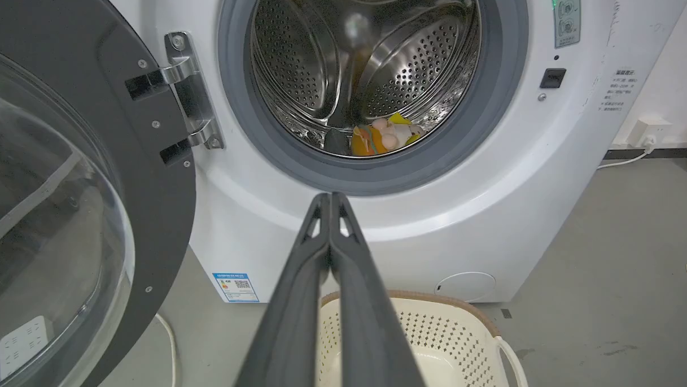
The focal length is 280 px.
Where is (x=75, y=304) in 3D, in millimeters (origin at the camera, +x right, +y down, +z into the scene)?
(-281, 117, 269)

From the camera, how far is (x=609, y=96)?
307mm

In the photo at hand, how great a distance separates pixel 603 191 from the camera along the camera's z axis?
86.1 centimetres

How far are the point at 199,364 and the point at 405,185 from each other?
54.5 centimetres

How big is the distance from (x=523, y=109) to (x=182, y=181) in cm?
42.7

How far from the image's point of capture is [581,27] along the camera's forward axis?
0.285 metres

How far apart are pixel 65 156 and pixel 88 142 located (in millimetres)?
22

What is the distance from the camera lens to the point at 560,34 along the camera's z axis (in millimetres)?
290

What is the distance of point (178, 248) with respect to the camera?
1.142 ft

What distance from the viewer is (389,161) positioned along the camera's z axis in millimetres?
450

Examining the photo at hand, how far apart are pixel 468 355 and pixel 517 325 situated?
18.8 centimetres

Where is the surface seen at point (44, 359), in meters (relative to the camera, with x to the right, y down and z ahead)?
(-0.294, 0.163, 0.241)

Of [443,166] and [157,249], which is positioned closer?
[157,249]

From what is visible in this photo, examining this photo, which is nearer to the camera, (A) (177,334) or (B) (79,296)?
(B) (79,296)

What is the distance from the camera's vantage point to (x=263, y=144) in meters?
0.380

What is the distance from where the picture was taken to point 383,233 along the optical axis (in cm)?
46.2

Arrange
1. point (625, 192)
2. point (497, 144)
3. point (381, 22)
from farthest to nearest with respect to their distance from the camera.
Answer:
point (625, 192), point (381, 22), point (497, 144)

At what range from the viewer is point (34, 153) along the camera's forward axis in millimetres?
209

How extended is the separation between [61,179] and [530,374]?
0.755 metres

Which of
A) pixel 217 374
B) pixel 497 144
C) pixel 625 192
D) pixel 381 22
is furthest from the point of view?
pixel 625 192

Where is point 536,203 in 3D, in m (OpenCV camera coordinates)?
(0.284, 0.014, 0.403)

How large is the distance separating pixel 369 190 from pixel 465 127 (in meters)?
0.158

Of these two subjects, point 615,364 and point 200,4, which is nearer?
point 200,4
